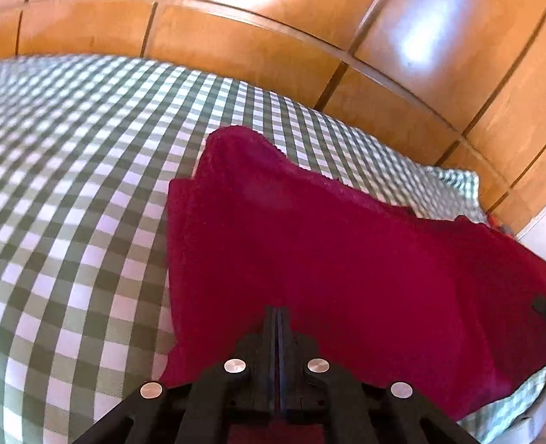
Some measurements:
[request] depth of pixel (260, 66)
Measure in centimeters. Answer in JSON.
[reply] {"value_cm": 50.3}
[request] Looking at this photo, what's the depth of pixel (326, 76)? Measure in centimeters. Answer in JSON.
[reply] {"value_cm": 52.6}
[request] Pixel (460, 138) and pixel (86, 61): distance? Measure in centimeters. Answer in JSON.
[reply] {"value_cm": 94.0}
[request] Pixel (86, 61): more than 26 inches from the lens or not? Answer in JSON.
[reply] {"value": false}
